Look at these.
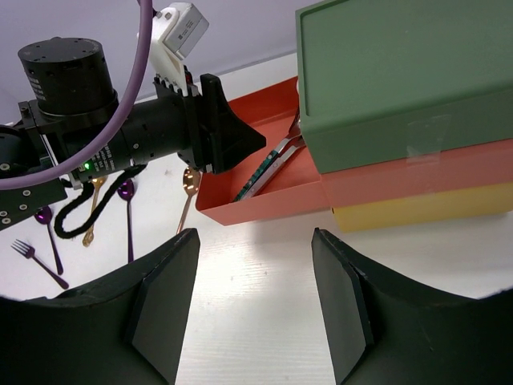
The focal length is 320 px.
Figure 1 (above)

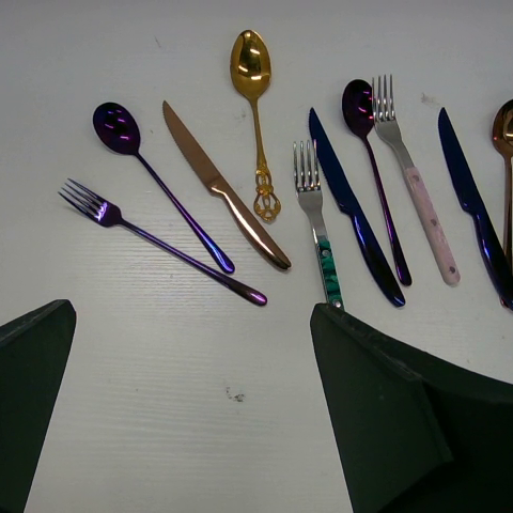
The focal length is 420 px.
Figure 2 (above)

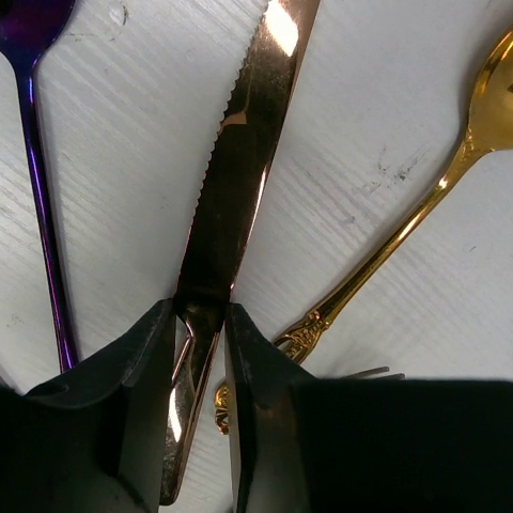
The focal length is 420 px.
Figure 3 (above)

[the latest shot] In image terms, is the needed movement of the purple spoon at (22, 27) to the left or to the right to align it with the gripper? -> Right.
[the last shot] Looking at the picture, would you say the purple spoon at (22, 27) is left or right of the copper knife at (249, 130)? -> Left.
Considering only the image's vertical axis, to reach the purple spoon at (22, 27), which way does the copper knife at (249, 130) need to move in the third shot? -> Up.
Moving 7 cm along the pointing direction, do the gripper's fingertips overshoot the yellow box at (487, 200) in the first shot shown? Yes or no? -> No.
